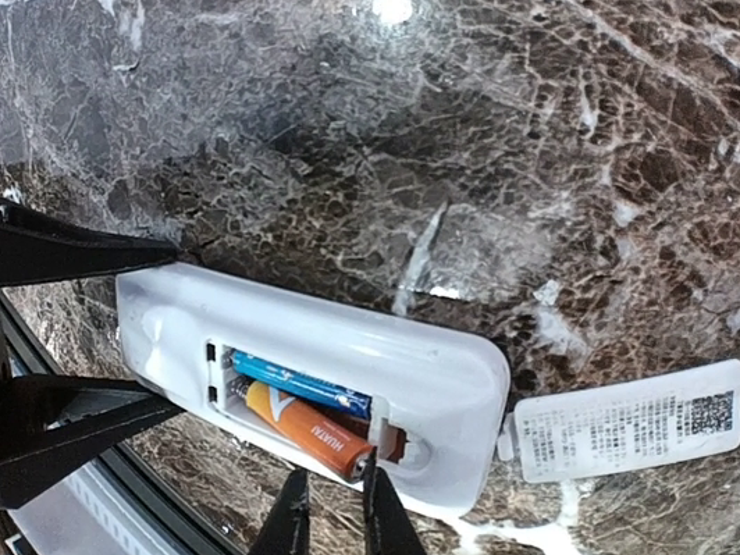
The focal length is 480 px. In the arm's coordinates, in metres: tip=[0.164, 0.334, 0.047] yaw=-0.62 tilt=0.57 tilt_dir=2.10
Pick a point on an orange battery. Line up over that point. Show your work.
Orange battery: pixel (337, 447)
Going straight down, the gripper lands at: (360, 461)
Offset right in the picture ≈ -0.006 m
Offset up in the picture ≈ 0.002 m
Picture right, in the arm's axes = (cos(yaw), sin(yaw)) = (cos(-0.62), sin(-0.62)) = (0.814, -0.581)
Picture up, in the arm's axes = (-sin(yaw), cos(yaw)) = (0.581, 0.814)
Move = offset right · picture right + offset up · picture up = -0.006 · (0.814, -0.581) + 0.002 · (0.581, 0.814) = (-0.004, 0.005) m
New position = tip + move = (0.164, 0.334) + (-0.004, 0.005) = (0.160, 0.339) m
Length of the move = √((-0.004)² + 0.005²) = 0.006 m
Lined up before the move (within 0.02 m)? 0.006 < 0.02, so yes
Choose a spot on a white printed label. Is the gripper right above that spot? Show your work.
White printed label: pixel (664, 419)
Going straight down, the gripper lands at: (360, 461)
Offset right in the picture ≈ 0.067 m
Offset up in the picture ≈ 0.013 m
Picture right, in the arm's axes = (cos(yaw), sin(yaw)) = (cos(-0.62), sin(-0.62)) = (0.814, -0.581)
Picture up, in the arm's axes = (-sin(yaw), cos(yaw)) = (0.581, 0.814)
Move = offset right · picture right + offset up · picture up = 0.067 · (0.814, -0.581) + 0.013 · (0.581, 0.814) = (0.062, -0.028) m
New position = tip + move = (0.164, 0.334) + (0.062, -0.028) = (0.226, 0.306) m
Length of the move = √(0.062² + (-0.028)²) = 0.068 m
Lined up (within 0.02 m)? 0.068 ≥ 0.02, so no
